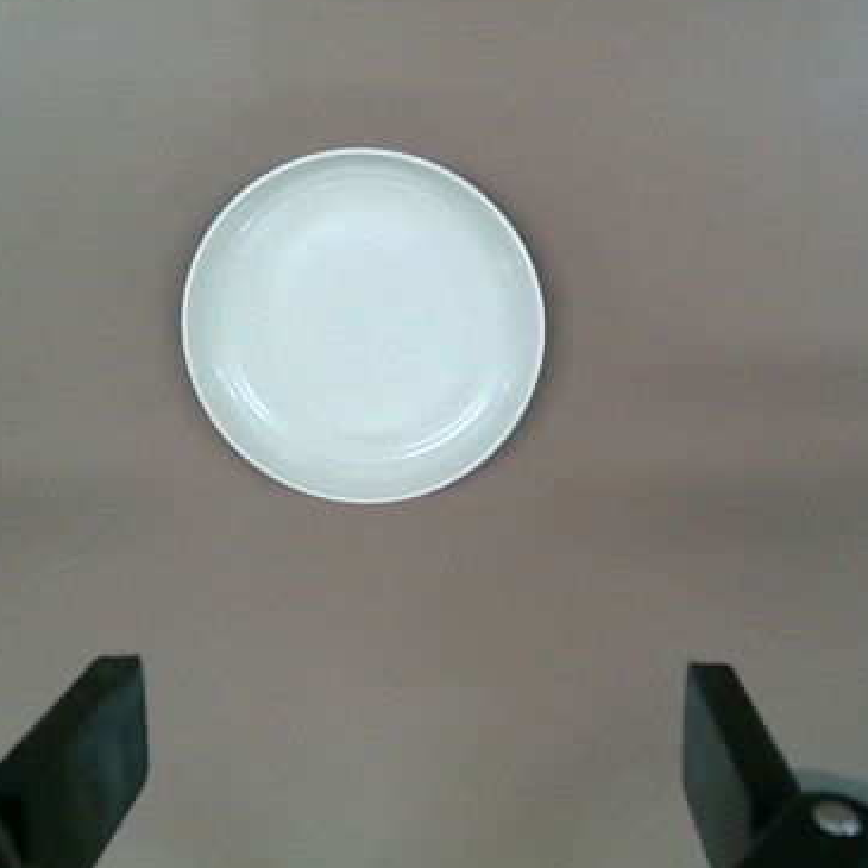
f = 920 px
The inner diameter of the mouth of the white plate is 19 cm.
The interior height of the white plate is 2 cm.
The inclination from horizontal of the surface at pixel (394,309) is 1 degree.
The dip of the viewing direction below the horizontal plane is 73 degrees.
